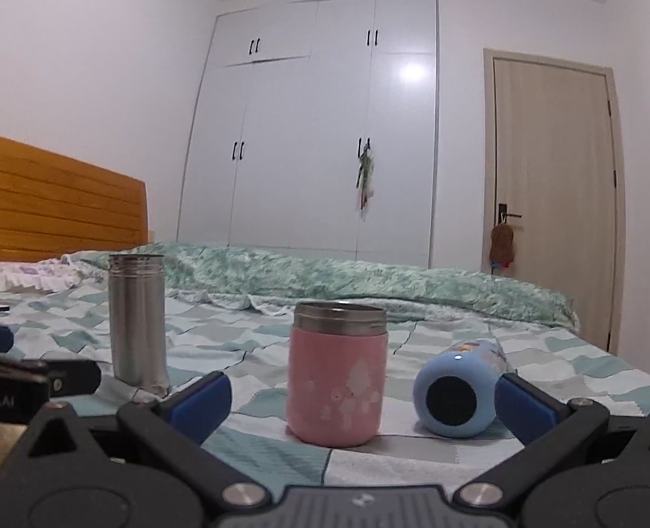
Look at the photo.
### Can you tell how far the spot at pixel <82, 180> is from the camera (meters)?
1.75 m.

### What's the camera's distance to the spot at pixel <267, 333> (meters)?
0.81 m.

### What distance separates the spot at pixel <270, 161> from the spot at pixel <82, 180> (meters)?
1.21 m.

